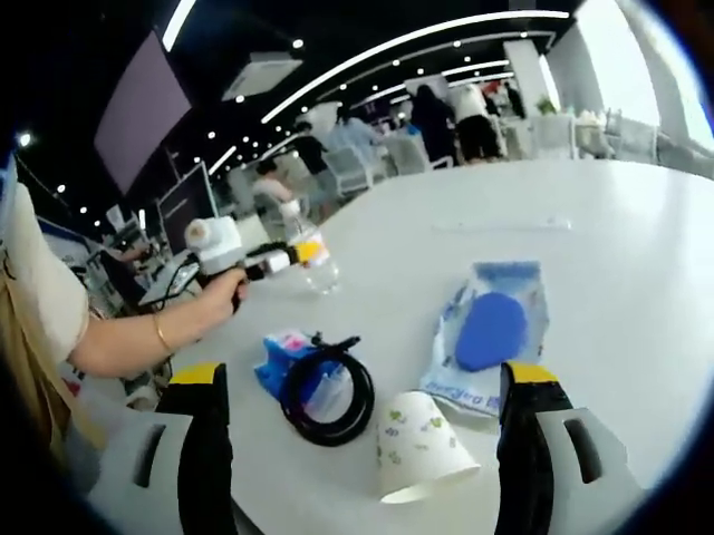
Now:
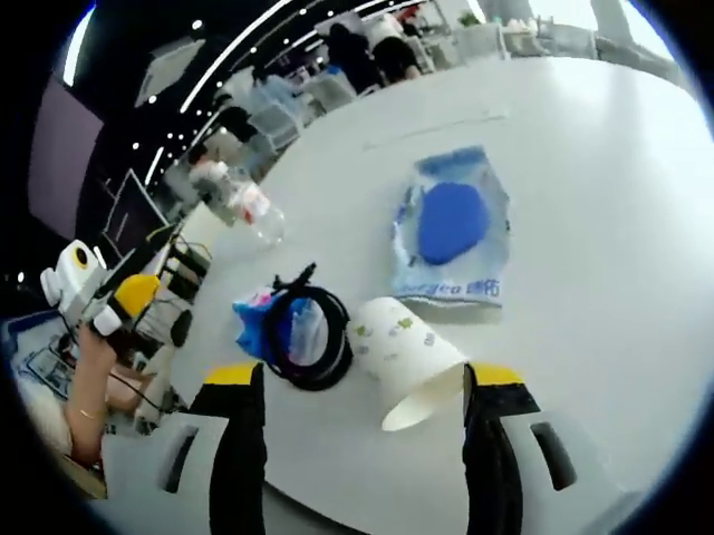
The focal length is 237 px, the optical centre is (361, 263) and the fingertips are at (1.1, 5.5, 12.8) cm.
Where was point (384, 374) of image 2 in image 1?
[407, 459]
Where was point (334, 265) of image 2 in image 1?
[374, 341]
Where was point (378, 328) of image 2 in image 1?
[413, 419]
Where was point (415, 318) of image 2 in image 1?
[443, 418]
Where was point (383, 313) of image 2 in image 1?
[420, 408]
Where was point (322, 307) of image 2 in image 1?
[353, 377]
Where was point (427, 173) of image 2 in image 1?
[485, 278]
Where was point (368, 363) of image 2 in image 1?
[395, 446]
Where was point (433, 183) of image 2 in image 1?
[486, 290]
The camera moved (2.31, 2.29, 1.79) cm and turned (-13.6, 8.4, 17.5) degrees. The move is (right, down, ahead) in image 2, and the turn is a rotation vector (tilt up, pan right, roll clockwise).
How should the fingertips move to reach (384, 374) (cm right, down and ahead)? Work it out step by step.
In image 1: (407, 459)
Lens distortion: too large to triangulate
Depth by eye ≈ 12.3 cm
Right of the camera ≈ 1.3 cm
Down from the camera ≈ 6.3 cm
From the fingertips = (right, down, depth) - fingertips = (1.3, 6.3, 12.3) - (1.1, 5.5, 12.8) = (0.2, 0.8, -0.5) cm
Between the fingers? yes
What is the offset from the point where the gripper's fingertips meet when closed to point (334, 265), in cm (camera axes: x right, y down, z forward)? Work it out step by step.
In image 1: (374, 341)
Lens distortion: small
With the camera's turn undone = (374, 341) rotated by (13.6, -8.4, -17.5) degrees = (353, 281)
Disparity in x = 353 - 334 = 19 px
Pixels from centre = 353 - 361 = -8 px
Depth = (focal length · move right - pixels from centre · move ahead) / disparity = (237 · 2.31 - (-8) · 1.79) / 19 = (547.47 - (-14.32)) / 19 = 561.79 / 19 = 29.6 cm
Right of the camera = (x - centre x) · depth / focal length = (334 - 361) · 29.6 / 237 = -3.4 cm
Down from the camera = (y - centre y) · depth / focal length = (265 - 263) · 29.6 / 237 = 0.2 cm
From the fingertips = (right, down, depth) - fingertips = (-3.4, 0.2, 29.6) - (1.1, 5.5, 12.8) = (-4.5, -5.3, 16.8) cm
Between the fingers? no
